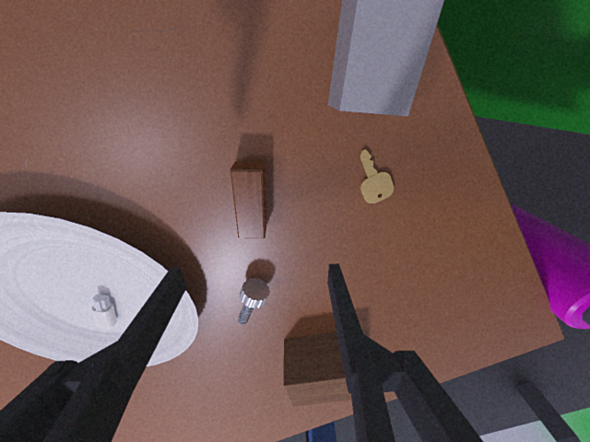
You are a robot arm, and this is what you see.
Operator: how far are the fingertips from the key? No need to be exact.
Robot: From the fingertips, the distance to the key comes to 12 cm.
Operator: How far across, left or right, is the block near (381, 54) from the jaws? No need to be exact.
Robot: Measured left/right from the fingertips, the block near (381, 54) sits 6 cm to the right.
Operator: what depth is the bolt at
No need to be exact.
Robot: The camera sees the bolt at a depth of 21 cm.
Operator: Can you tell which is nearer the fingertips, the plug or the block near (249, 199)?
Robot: Between the block near (249, 199) and the plug, the end-of-arm tool is nearest to the block.
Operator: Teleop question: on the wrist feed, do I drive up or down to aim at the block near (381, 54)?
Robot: In this camera frame, the fingers aim at the block near (381, 54) once they move up.
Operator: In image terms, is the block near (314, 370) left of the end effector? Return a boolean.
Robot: False
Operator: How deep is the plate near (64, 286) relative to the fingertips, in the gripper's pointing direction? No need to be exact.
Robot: The along-axis distance from the fingertips to the plate works out to 7 cm.
